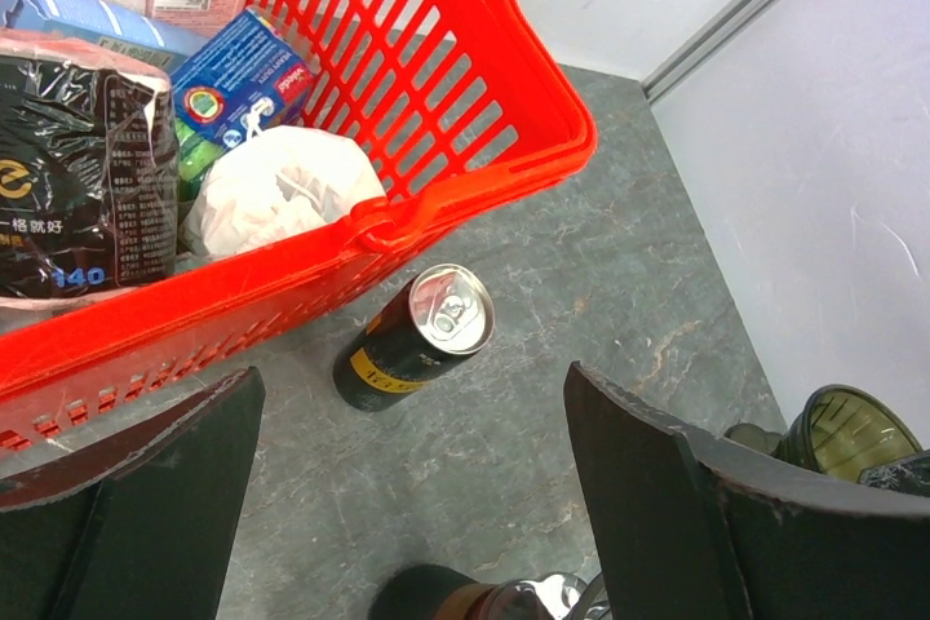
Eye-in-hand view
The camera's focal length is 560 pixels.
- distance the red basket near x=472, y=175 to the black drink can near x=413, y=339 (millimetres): 112
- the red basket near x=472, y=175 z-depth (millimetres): 221
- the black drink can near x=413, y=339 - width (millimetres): 53
